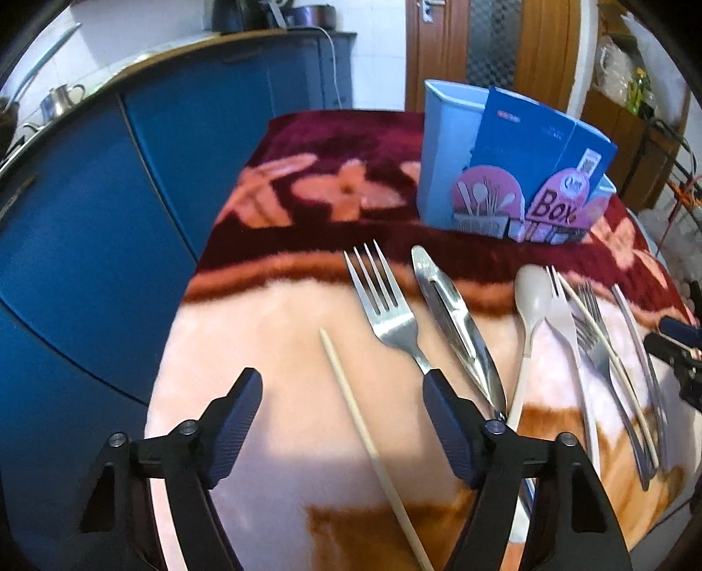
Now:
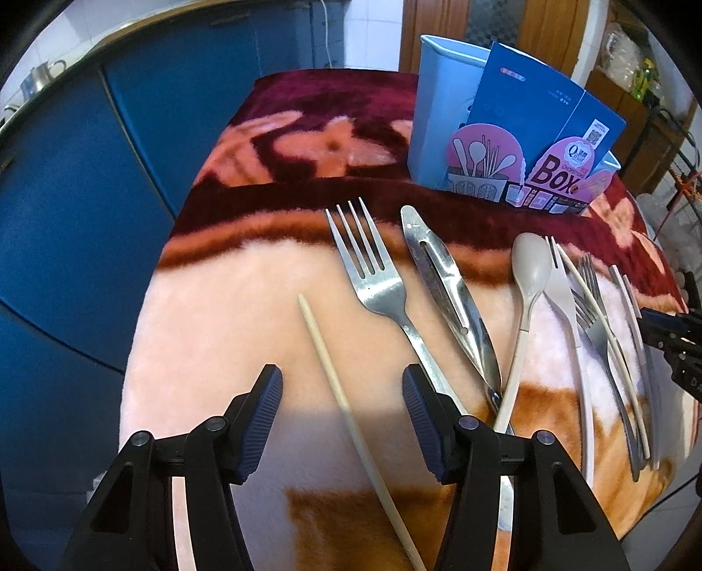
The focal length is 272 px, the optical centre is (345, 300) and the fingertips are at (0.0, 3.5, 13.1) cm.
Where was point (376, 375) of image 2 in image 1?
[392, 401]
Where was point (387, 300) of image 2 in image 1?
[401, 334]
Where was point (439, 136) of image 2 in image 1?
[444, 180]
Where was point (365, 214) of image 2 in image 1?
[379, 255]
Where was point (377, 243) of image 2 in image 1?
[390, 282]
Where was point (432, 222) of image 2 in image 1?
[440, 260]
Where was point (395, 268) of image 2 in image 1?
[408, 304]
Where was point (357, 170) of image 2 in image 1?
[370, 212]
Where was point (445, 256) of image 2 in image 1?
[452, 292]
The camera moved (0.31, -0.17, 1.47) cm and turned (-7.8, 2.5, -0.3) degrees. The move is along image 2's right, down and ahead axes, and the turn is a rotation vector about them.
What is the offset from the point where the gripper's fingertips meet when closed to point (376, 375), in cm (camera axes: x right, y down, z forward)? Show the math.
Match in image 1: (392, 401)
Lens distortion: too large to triangulate
Depth ≈ 12.1 cm
Right of the camera ≈ 1.4 cm
Down from the camera ≈ 3.5 cm
From the fingertips = (right, down, depth) - fingertips = (1.4, 3.5, 12.1) - (0.0, 3.5, 13.1) = (1.4, 0.0, -1.0) cm
Is that point where the fingertips would close? yes
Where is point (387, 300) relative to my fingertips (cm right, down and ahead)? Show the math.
Match in image 1: (401, 334)
Lens distortion: small
Corrected for the turn = (401, 334) rotated by (7.8, -2.5, 0.3) degrees = (388, 297)
Parallax in y = 297 - 300 = -3 px, too small to triangulate
Depth ≈ 13.7 cm
Right of the camera = (x - centre x) × depth / focal length = (387 - 345) × 13.7 / 272 = 2.1 cm
Down from the camera = (y - centre y) × depth / focal length = (300 - 300) × 13.7 / 272 = 0.0 cm
From the fingertips = (right, down, depth) - fingertips = (2.1, 0.0, 13.7) - (0.0, 3.5, 13.1) = (2.1, -3.5, 0.6) cm
Is that point where the fingertips would close? no
